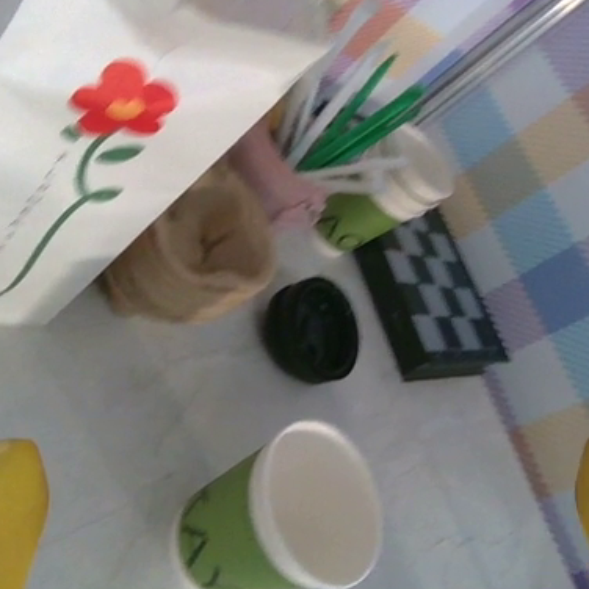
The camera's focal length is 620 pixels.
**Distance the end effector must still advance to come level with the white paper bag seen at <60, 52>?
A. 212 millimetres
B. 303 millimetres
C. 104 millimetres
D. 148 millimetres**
D. 148 millimetres

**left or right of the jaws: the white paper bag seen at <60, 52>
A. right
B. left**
B. left

